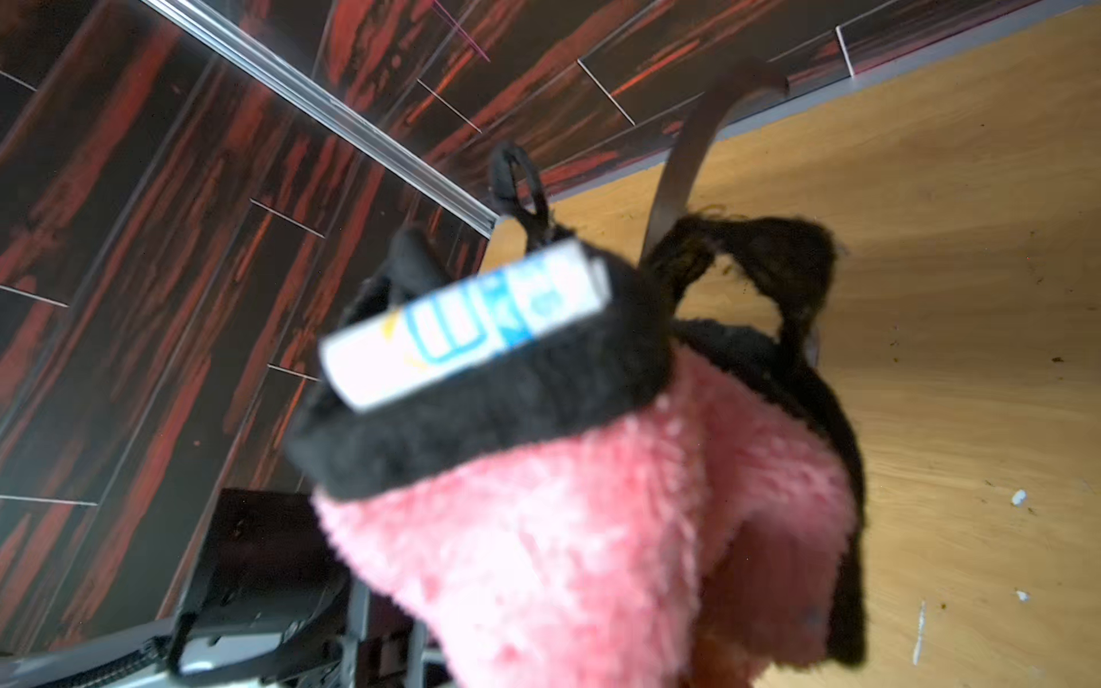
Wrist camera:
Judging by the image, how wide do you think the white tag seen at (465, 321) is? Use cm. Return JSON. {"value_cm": 1.0}
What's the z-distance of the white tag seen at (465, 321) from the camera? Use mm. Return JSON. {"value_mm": 49}
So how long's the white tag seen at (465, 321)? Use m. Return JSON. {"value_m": 0.039}
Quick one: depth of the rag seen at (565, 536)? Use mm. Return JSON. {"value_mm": 45}
